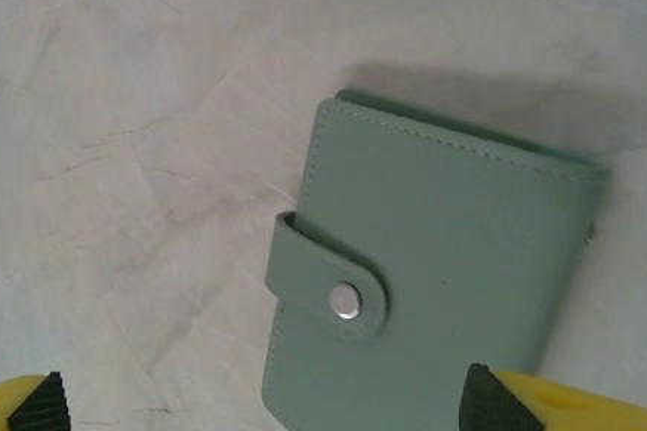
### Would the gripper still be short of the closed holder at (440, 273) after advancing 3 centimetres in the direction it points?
Yep.

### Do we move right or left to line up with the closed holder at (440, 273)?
right

